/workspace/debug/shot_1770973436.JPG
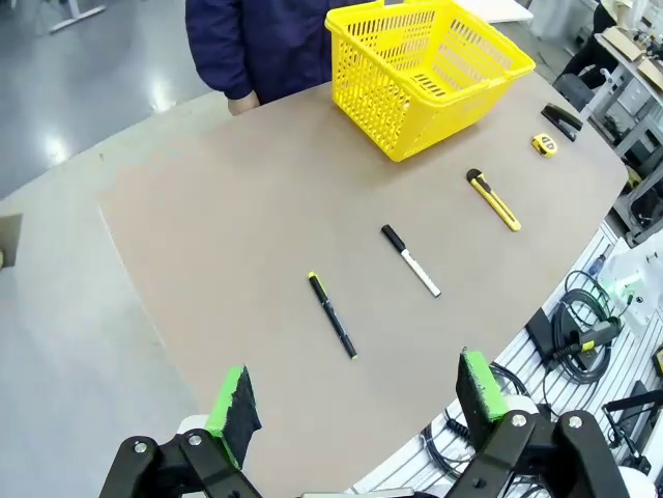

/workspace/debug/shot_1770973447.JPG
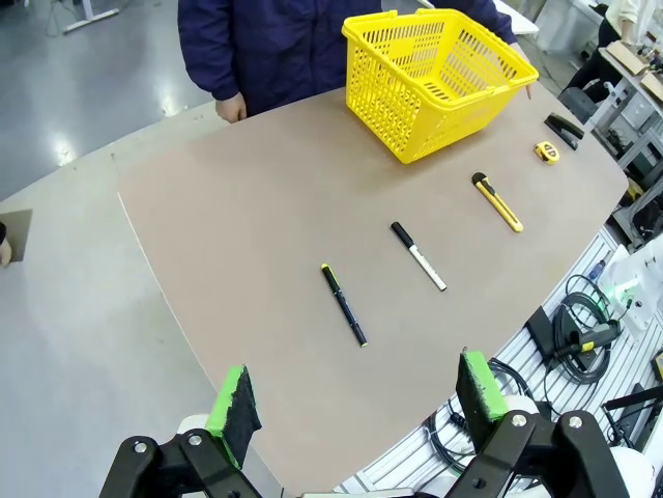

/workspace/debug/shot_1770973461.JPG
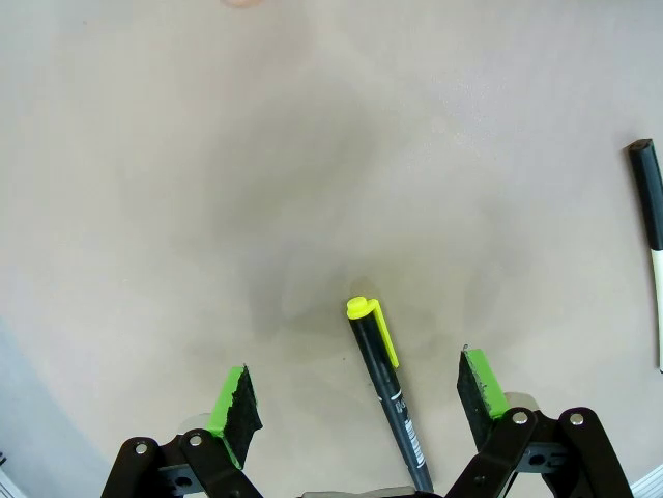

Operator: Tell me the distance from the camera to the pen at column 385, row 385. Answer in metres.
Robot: 0.156
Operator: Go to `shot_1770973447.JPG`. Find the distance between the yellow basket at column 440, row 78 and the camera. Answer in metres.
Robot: 0.814
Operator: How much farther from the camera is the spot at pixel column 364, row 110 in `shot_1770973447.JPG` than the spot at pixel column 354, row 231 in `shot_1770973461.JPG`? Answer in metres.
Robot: 0.526
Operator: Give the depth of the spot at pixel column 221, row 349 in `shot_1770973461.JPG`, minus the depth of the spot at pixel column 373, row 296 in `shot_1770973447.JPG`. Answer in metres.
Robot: -0.384
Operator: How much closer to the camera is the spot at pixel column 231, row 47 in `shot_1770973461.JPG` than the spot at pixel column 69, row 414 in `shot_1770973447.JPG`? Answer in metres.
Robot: 0.937
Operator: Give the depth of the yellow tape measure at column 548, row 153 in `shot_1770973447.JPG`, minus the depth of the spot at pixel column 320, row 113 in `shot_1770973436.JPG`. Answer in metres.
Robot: 0.104
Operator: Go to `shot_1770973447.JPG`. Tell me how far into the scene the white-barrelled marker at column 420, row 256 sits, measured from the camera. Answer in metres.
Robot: 0.592
